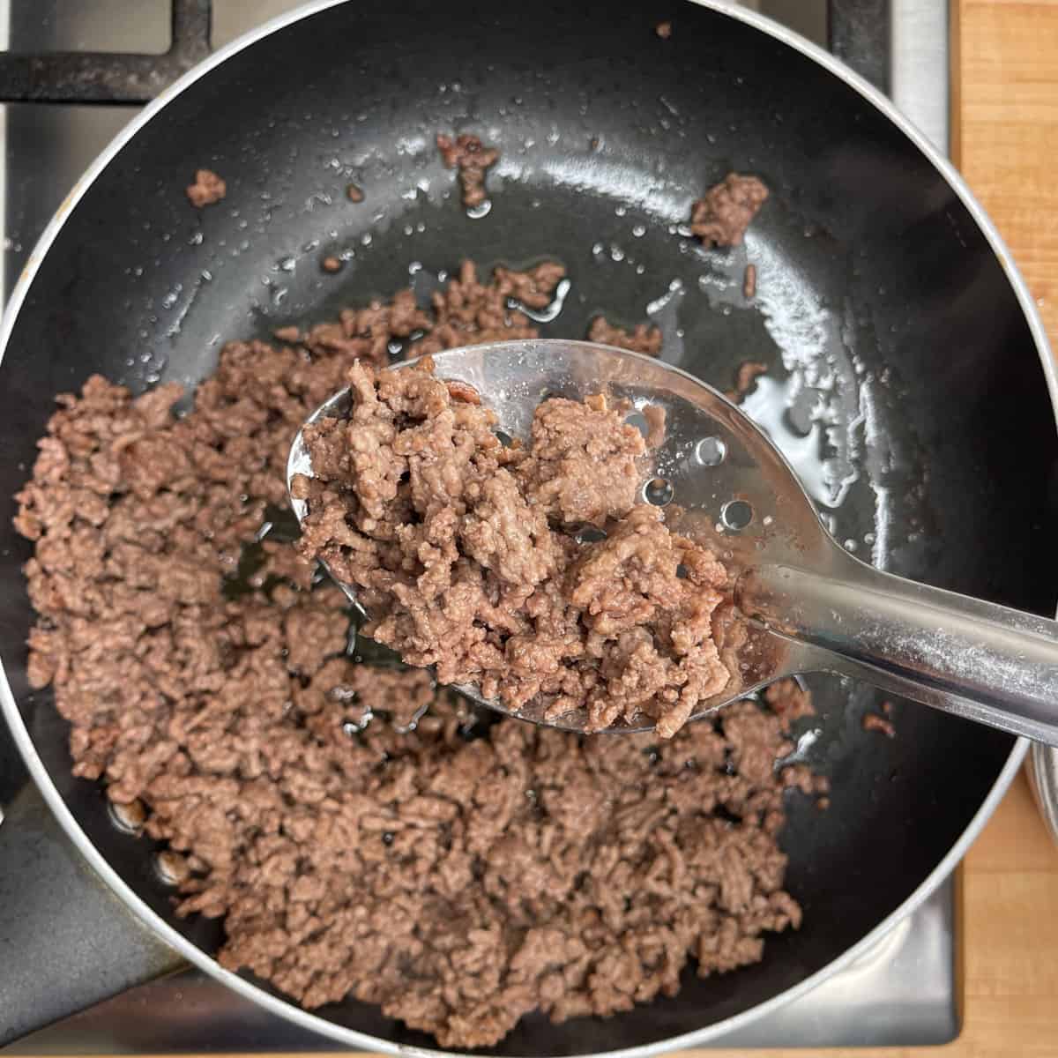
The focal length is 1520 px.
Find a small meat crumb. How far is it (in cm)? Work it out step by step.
Location: (467, 164)
Opposite edges: (457, 136), (482, 201)
Apparent span = √((482 - 457)² + (201 - 136)²) = 70 px
Actual span ≈ 1.9 cm
Distance = focal length × actual span / apparent span = 1520 × 1.9 / 70 = 41.3 cm
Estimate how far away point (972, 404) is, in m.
0.395
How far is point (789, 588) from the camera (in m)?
0.322
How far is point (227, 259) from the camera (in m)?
0.406
